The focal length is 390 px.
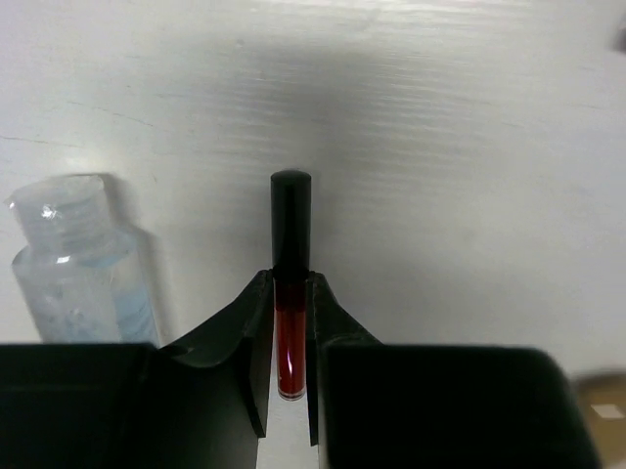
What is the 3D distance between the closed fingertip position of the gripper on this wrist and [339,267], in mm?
23

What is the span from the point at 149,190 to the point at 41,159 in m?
0.043

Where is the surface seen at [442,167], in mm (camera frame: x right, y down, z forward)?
(49, -25, 137)

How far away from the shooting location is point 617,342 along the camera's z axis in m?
0.168

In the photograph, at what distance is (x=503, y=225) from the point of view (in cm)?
14.6

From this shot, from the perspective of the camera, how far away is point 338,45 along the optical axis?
0.121m

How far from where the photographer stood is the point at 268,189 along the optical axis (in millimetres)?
146

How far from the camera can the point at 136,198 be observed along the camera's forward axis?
0.497 feet

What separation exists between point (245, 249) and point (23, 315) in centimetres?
12.1

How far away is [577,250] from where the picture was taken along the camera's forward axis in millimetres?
149

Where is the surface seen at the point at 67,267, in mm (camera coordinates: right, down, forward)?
(-80, 10, 128)

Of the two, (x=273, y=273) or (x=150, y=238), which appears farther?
(x=150, y=238)

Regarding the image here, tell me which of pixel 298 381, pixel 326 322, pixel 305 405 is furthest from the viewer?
pixel 305 405

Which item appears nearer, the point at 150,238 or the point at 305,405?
the point at 150,238

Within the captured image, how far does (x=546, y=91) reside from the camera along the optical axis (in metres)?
0.123

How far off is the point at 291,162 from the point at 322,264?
0.045m

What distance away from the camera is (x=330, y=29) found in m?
0.119

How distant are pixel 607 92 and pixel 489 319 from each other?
3.78 inches

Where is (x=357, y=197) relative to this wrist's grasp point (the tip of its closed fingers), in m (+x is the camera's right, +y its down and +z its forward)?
(0.025, -0.032, -0.004)

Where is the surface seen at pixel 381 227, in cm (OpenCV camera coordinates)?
(3.0, -0.4, 15.0)

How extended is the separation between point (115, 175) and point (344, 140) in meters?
0.089

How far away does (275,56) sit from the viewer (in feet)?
0.406

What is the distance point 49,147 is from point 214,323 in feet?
0.350

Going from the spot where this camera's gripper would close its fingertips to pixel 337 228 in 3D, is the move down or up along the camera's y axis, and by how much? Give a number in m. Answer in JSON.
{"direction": "up", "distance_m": 0.021}

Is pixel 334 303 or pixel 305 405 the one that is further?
pixel 305 405

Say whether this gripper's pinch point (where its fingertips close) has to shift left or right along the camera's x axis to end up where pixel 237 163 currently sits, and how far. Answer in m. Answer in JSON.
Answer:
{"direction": "left", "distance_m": 0.020}

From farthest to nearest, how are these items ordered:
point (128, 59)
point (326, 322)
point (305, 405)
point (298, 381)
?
point (305, 405)
point (298, 381)
point (128, 59)
point (326, 322)
